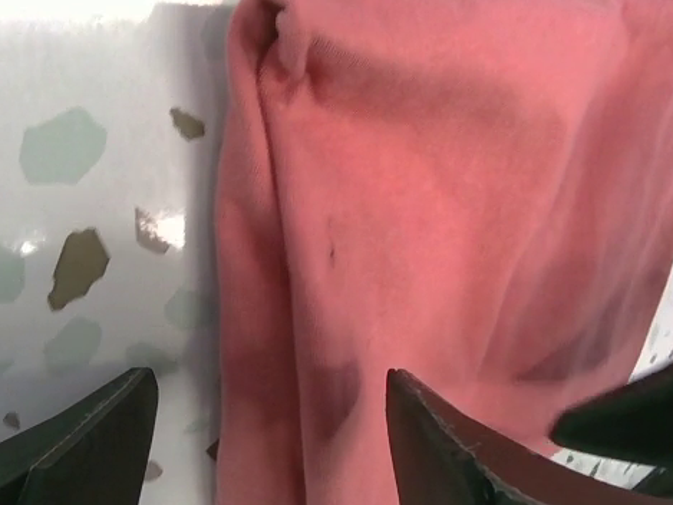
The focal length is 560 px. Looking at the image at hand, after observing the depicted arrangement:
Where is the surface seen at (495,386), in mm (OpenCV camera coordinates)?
(66, 56, 233)

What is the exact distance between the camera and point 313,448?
0.147 metres

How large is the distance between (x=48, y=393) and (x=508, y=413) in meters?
0.186

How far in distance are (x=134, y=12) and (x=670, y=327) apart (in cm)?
42.8

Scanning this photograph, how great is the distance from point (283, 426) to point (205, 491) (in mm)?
39

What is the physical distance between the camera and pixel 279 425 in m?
0.156

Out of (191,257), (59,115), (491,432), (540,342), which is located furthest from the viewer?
(540,342)

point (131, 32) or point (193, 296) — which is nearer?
point (131, 32)

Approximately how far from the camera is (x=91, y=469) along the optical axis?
0.095 m

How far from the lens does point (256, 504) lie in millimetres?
162

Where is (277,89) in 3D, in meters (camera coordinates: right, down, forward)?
(-0.014, -0.038, 0.131)

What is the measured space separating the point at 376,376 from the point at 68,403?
0.084 metres

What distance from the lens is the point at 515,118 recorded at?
175 millimetres

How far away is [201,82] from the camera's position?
0.447ft

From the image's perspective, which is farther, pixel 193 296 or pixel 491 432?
pixel 193 296

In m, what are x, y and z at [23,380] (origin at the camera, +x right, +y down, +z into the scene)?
(-0.074, 0.030, 0.125)

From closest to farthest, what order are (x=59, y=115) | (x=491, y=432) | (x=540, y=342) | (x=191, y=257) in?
(x=491, y=432) → (x=59, y=115) → (x=191, y=257) → (x=540, y=342)

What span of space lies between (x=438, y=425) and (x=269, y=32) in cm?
9.3

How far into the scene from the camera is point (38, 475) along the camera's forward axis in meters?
0.075

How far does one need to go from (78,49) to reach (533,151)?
136 mm

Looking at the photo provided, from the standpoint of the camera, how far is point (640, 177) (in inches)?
9.70

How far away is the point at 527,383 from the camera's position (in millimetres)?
243
